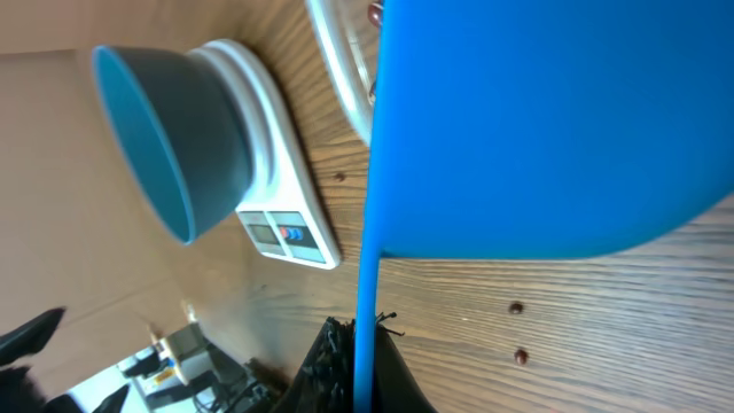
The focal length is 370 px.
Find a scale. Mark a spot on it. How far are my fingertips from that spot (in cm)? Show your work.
Where the fingertips would meet: at (363, 341), depth ≈ 9.5 cm
Scale: at (279, 211), depth ≈ 34.9 cm
Ahead = object depth - fingertip depth = 34.9 - 9.5 = 25.4 cm
Right of the fingertips ≈ -7.9 cm
Down from the fingertips ≈ -2.8 cm
Distance = √(ahead² + right² + down²) = √(25.4² + (-7.9)² + (-2.8)²) = 26.7 cm
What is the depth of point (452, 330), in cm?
26.8
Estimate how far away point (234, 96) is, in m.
0.29
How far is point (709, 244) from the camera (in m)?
0.14
